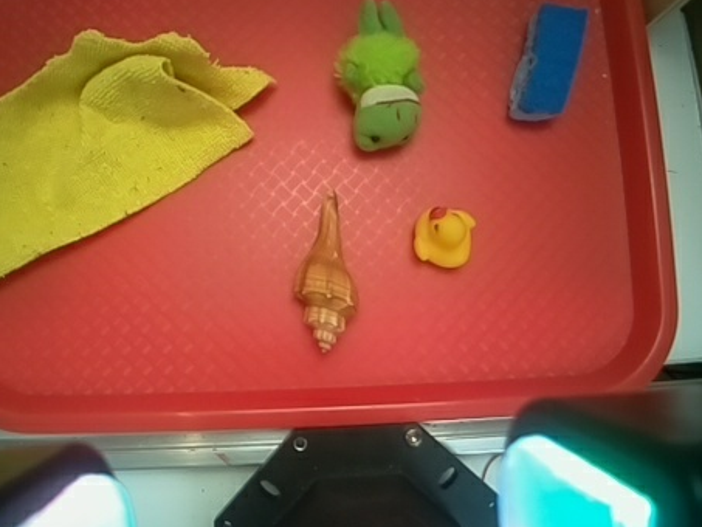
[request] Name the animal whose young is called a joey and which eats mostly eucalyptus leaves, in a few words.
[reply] The koala
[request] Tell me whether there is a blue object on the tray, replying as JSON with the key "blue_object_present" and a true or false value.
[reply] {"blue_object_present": true}
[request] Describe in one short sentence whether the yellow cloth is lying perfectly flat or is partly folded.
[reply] The yellow cloth is partly folded over on itself.
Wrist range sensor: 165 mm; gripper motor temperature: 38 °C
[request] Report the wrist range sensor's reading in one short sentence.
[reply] The wrist range sensor reads 165 mm.
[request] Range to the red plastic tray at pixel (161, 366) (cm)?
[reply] around 27.3 centimeters
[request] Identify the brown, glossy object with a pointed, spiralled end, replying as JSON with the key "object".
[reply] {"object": "seashell"}
